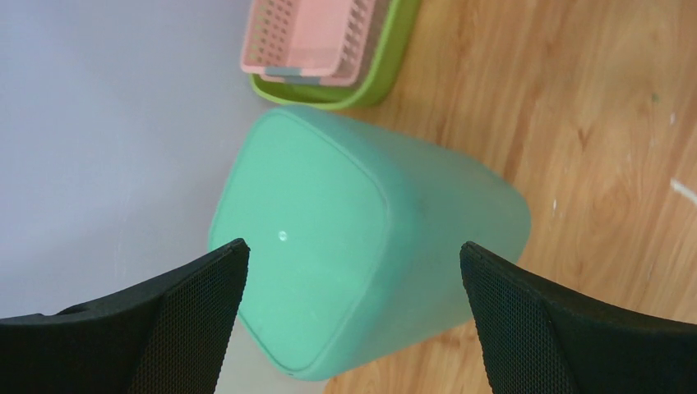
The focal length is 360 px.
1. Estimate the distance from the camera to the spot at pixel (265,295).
27.0 cm
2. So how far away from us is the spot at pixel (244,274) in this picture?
14.2 cm
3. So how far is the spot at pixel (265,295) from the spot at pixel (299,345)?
4.6 cm
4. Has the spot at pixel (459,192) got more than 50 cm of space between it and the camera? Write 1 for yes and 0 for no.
0
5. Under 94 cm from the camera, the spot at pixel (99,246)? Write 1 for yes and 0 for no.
1
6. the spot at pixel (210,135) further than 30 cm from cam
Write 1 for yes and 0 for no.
1
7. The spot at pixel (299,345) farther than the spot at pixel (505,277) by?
14.6 cm
